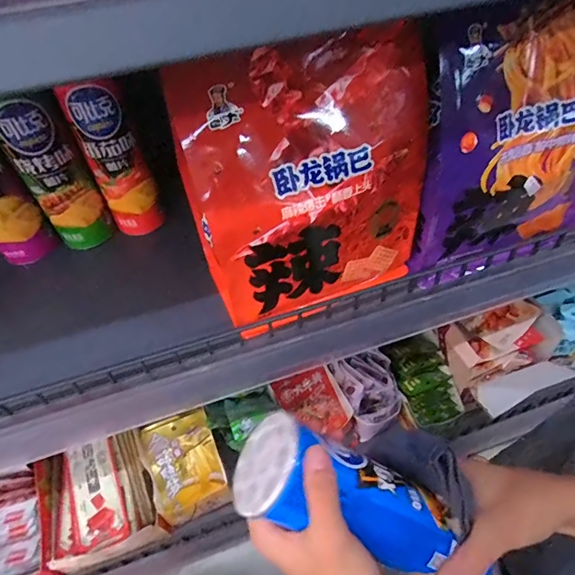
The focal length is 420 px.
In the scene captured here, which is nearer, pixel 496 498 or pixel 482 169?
pixel 496 498

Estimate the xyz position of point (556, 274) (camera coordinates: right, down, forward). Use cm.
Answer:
(29.6, -1.4, 45.9)

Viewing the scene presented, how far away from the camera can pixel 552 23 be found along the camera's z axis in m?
0.33

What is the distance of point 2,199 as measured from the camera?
0.44m

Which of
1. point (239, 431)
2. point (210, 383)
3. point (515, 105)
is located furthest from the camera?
point (239, 431)

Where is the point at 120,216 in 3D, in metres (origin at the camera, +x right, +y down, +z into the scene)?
(-0.204, -0.087, 0.510)

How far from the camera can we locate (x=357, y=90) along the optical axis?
0.32 metres

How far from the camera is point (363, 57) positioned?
0.31 m

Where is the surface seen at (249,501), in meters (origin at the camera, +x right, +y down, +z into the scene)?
(-0.024, 0.139, 0.271)

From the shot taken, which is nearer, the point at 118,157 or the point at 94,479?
the point at 118,157

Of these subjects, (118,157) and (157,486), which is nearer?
(118,157)

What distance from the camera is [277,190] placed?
1.080 feet

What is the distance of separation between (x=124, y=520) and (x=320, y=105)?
0.58 metres

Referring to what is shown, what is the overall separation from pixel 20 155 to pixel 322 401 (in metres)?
0.53

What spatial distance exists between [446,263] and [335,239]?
0.422ft

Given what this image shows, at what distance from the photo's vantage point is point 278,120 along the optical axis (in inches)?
12.42

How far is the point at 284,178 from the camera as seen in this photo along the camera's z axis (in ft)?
1.08

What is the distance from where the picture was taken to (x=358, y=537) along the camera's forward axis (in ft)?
0.92

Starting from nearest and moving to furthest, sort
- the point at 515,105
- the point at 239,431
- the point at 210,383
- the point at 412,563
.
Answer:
1. the point at 412,563
2. the point at 515,105
3. the point at 210,383
4. the point at 239,431

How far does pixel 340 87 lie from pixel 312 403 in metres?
0.50

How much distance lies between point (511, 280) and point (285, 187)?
0.909 feet

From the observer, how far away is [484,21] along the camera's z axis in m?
0.31

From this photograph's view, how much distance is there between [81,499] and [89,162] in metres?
0.47
